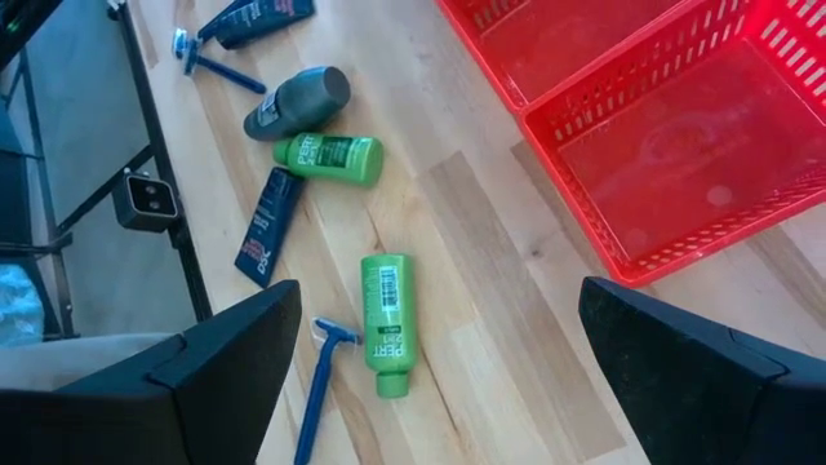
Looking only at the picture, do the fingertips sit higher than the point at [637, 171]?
No.

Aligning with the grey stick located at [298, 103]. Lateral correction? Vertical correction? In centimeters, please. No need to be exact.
To center the grey stick located at [298, 103] on the tool axis, the gripper moves 10 centimeters to the left and 3 centimeters up.

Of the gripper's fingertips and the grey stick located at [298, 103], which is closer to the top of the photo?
The grey stick located at [298, 103] is closer to the top edge than the gripper's fingertips.

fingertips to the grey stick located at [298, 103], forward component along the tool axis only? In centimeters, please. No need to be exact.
The fingertips would draw level with the grey stick located at [298, 103] after a forward move of 25 centimeters.

